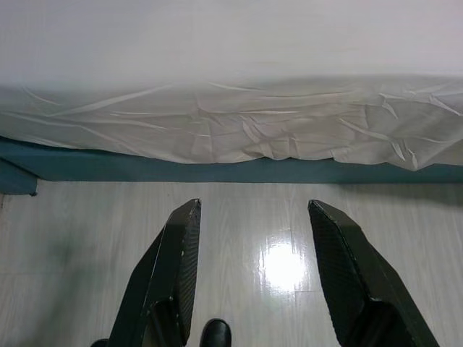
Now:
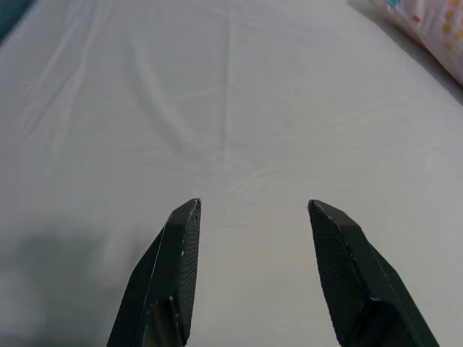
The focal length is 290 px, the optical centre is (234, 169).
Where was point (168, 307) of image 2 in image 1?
on the gripper
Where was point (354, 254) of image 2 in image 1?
on the gripper
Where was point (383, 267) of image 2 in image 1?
on the gripper
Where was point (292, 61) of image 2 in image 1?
out of view
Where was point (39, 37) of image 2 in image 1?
out of view
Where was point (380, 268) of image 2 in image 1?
on the gripper
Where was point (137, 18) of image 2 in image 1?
out of view
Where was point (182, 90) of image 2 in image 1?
out of view
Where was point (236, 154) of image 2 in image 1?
out of view
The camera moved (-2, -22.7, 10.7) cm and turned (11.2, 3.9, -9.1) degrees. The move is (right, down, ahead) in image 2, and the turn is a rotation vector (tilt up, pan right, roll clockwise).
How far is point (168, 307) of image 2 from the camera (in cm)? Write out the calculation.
Same point in image 1: it moves with the camera, so can't triangulate
Depth ≈ 6.8 cm
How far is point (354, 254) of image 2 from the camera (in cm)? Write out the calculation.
Same point in image 1: it moves with the camera, so can't triangulate
Depth ≈ 7.6 cm
